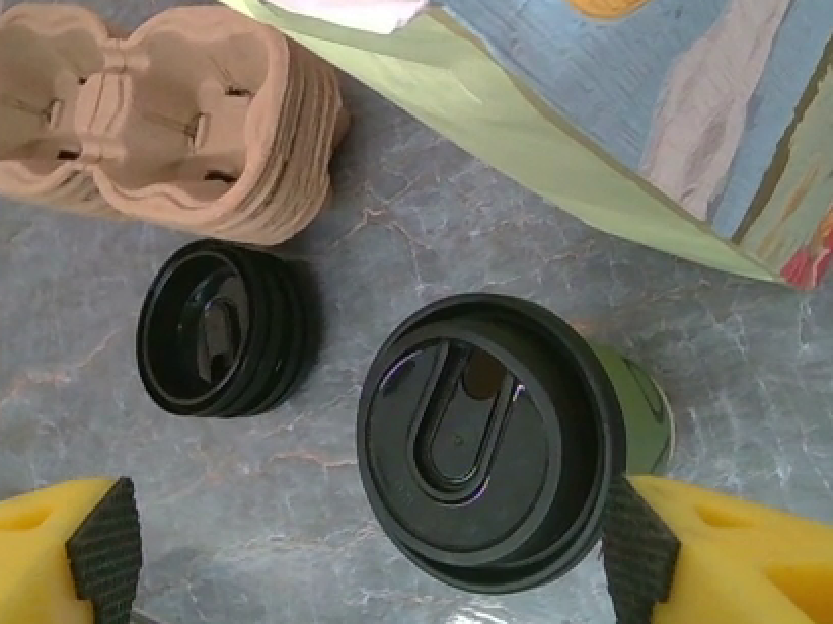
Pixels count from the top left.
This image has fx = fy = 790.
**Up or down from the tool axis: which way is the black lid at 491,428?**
The gripper should go down.

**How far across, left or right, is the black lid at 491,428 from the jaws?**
0.036 meters to the right, more or less.

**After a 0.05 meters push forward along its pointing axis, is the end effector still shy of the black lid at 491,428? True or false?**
True.

